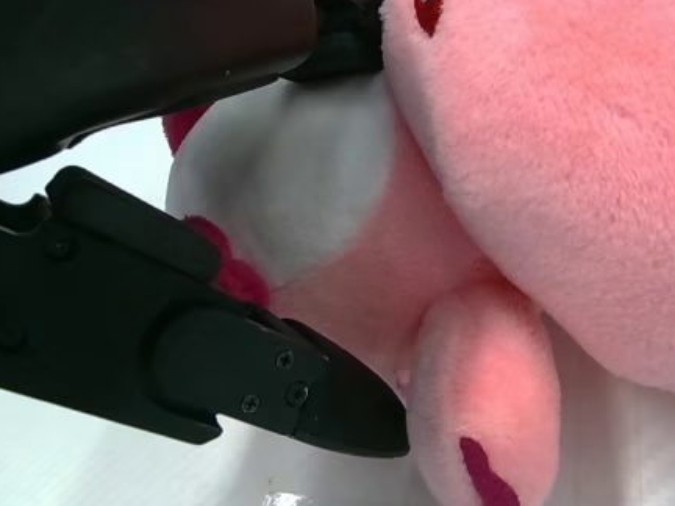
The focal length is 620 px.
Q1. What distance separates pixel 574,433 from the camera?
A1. 0.133 meters

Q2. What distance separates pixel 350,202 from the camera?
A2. 0.109 meters

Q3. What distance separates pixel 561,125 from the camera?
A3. 0.083 meters

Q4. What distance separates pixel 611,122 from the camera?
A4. 0.081 meters

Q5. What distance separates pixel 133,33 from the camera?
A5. 0.066 meters

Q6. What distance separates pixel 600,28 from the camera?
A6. 0.081 meters

